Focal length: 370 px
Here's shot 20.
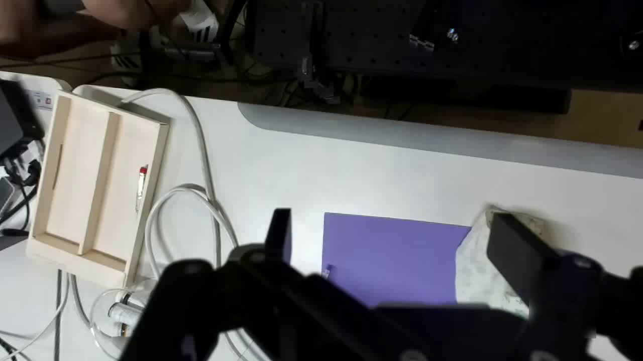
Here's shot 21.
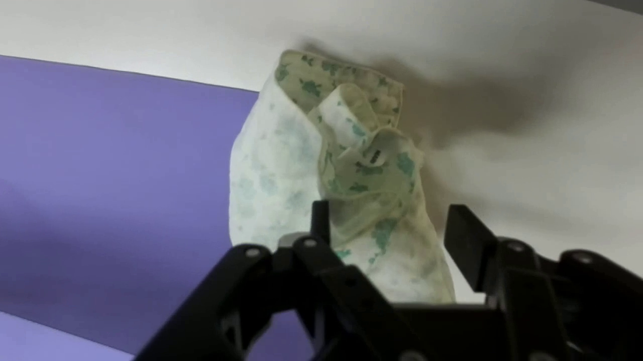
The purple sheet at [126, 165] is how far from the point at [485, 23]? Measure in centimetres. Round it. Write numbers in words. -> Twenty-four centimetres
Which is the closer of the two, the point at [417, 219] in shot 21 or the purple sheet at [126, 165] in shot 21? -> The point at [417, 219] in shot 21
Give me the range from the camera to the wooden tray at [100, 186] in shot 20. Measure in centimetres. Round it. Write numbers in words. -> Sixty-one centimetres
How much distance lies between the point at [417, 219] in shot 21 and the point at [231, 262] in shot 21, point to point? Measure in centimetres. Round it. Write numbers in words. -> Eleven centimetres
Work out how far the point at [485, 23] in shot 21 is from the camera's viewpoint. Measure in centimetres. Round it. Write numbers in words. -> Twenty-two centimetres
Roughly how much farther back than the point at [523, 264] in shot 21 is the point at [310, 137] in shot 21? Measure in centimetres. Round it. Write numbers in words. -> Six centimetres
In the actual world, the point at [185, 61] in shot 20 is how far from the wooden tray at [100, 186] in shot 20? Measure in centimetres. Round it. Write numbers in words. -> Eighty-eight centimetres
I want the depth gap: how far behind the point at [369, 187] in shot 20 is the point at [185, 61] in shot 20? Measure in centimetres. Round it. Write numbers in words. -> Eighty-four centimetres
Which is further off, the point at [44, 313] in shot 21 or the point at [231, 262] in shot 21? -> The point at [44, 313] in shot 21
